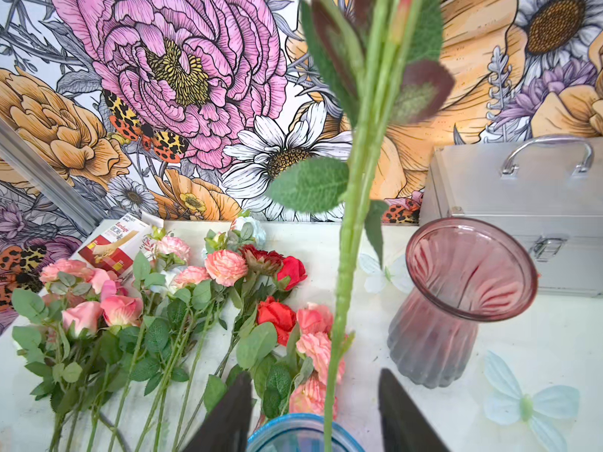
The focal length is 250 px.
the metal box at [582, 200] approach-axis distance ahead of gripper - 9.3 in
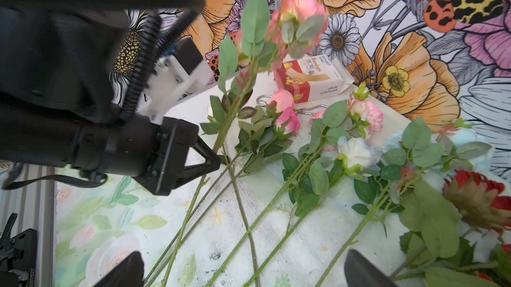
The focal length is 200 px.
the green stem at [231, 170] approach-axis distance ahead of gripper - 10.8 in
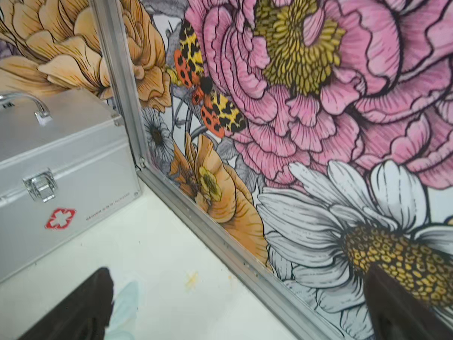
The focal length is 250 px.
the silver first-aid case at [37, 172] approach-axis distance ahead of gripper - 8.3 in
